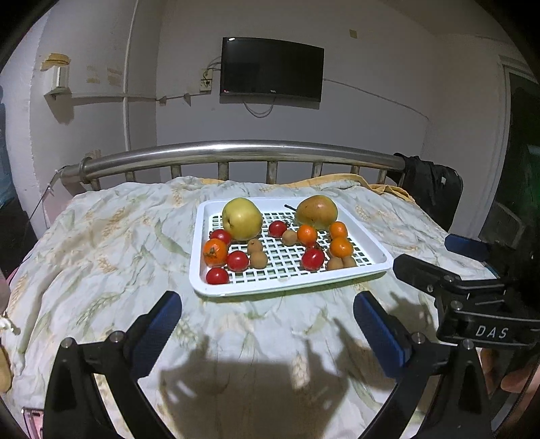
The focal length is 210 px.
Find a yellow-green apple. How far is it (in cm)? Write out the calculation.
Location: (242, 218)
Opposite edges: (227, 202), (256, 237)
Size in the image = sqrt((256 - 227)^2 + (237 - 202)^2) = 45 px
Real size ≈ 7.4 cm
Depth = focal length * real size / size in the image = 210 * 7.4 / 45 = 34.5 cm
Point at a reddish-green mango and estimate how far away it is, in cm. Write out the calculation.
Location: (317, 211)
Opposite edges: (297, 206), (337, 217)
Size in the image = sqrt((337 - 297)^2 + (217 - 206)^2) = 41 px
Real size ≈ 8.0 cm
Depth = focal length * real size / size in the image = 210 * 8.0 / 41 = 41.0 cm
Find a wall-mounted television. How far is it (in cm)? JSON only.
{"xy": [272, 69], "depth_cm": 112.7}
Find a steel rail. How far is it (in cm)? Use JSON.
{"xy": [236, 152], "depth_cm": 51.9}
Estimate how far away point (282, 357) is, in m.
0.196
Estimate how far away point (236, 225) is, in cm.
32.2
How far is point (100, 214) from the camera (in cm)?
34.0
